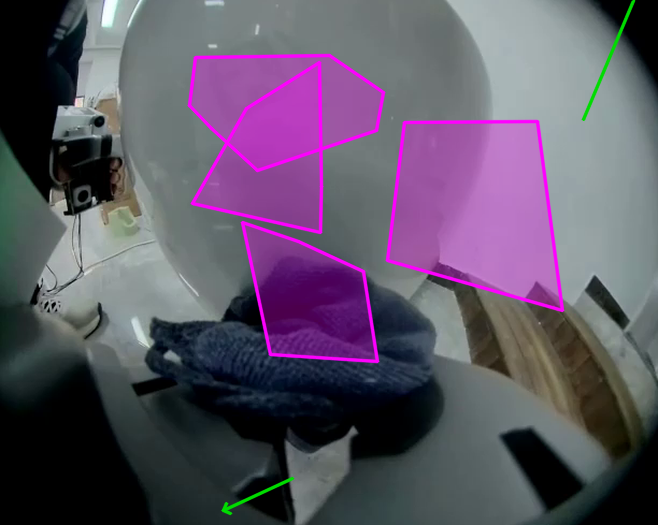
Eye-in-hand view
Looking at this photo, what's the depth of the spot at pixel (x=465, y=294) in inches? ~20.2 inches
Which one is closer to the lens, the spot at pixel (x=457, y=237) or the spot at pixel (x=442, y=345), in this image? the spot at pixel (x=442, y=345)
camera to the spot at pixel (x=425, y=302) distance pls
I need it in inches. ~20.6 inches
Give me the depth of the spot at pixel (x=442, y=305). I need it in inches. ~20.5 inches
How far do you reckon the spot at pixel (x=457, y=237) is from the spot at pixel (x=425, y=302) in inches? ~11.3 inches
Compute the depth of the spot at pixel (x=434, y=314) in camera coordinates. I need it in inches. ~18.7 inches
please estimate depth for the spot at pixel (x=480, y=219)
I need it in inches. ~18.1 inches
